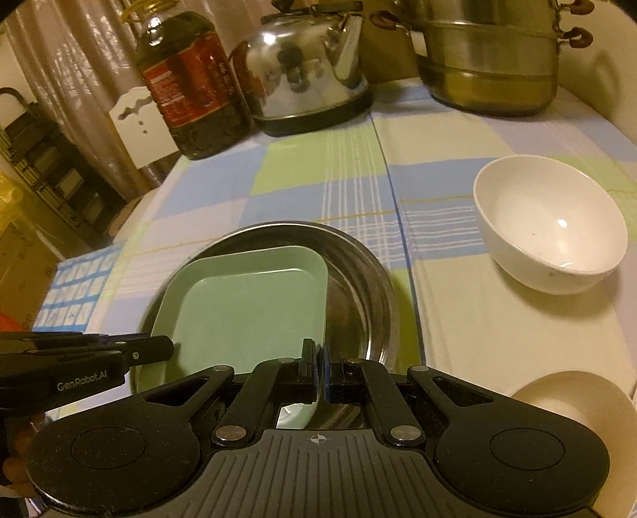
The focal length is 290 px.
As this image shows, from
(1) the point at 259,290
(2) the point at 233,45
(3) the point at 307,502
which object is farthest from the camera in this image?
(2) the point at 233,45

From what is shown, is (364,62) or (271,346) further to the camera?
(364,62)

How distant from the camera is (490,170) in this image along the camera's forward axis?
0.189m

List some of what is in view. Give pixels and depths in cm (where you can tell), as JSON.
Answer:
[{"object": "dark oil bottle", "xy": [190, 87], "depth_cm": 39.2}, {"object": "white bowl", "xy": [550, 227], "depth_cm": 18.4}, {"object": "steel kettle", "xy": [307, 68], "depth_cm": 37.0}, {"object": "beige plate", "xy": [573, 398]}, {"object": "steel dish", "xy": [358, 286], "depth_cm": 20.9}, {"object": "stacked steamer pot", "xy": [489, 55], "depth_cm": 26.7}]

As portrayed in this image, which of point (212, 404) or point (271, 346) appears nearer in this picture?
point (212, 404)

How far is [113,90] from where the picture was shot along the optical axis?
1.151m

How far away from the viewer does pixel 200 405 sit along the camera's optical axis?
2.61 inches

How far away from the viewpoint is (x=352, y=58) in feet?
1.113

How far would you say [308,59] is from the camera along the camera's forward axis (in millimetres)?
361

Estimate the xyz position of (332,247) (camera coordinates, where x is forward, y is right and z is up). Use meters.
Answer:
(0.234, 0.013, 0.023)

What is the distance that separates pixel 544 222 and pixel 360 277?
16.2 centimetres

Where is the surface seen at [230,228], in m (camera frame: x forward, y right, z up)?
(0.336, -0.100, 0.055)

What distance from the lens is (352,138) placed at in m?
0.397

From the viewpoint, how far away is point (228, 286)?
0.206m

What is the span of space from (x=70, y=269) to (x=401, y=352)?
1.469m

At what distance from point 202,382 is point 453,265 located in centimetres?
20.5

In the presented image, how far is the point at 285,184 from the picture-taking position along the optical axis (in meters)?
0.363

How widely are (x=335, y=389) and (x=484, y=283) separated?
16.8 centimetres
